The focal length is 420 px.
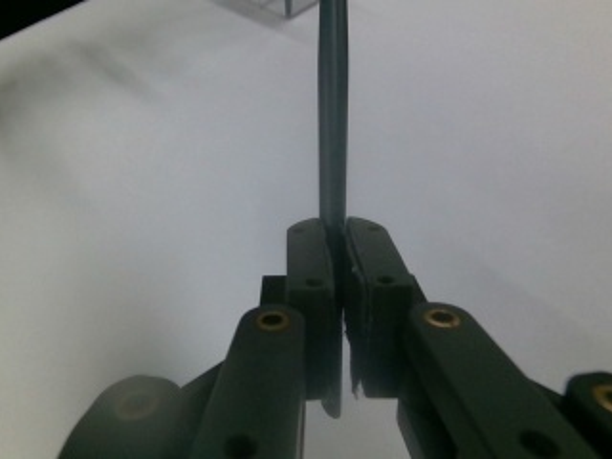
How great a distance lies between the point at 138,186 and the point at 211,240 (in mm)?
76

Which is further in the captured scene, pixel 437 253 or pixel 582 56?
pixel 582 56

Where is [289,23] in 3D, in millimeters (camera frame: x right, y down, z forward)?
(-14, -174, 350)

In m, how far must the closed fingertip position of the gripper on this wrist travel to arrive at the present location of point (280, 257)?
0.100

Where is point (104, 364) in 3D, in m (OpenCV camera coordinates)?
(-0.096, 0.064, 0.195)

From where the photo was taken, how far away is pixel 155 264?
8.81 inches

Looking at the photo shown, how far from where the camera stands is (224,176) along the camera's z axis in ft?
0.833

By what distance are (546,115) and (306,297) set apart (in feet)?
0.714

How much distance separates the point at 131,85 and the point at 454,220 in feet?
0.934

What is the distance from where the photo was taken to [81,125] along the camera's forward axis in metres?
0.323

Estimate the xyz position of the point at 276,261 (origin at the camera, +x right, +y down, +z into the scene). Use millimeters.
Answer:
(-15, 16, 209)

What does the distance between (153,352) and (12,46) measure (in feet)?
1.462

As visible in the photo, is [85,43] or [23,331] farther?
[85,43]

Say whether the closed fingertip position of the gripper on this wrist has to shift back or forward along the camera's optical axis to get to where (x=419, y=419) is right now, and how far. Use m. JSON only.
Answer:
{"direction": "back", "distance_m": 0.043}

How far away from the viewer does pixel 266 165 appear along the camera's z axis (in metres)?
0.252

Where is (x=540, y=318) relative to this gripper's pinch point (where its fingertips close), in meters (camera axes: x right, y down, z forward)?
(0.087, 0.029, 0.054)

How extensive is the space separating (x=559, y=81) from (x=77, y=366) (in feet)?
0.997

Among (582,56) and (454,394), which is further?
(582,56)

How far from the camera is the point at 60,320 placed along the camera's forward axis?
21.5 centimetres

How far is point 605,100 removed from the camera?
0.229 meters

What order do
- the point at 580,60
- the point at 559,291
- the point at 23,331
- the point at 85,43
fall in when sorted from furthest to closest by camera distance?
the point at 85,43 > the point at 580,60 > the point at 23,331 > the point at 559,291

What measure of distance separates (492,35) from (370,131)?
0.392ft

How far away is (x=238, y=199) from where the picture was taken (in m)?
0.240

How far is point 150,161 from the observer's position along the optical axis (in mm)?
279

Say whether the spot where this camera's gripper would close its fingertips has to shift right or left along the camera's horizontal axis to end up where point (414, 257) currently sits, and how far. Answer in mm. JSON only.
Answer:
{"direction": "right", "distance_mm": 44}

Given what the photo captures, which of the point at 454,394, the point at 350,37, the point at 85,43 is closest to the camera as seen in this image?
the point at 454,394

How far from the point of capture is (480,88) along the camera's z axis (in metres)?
0.255
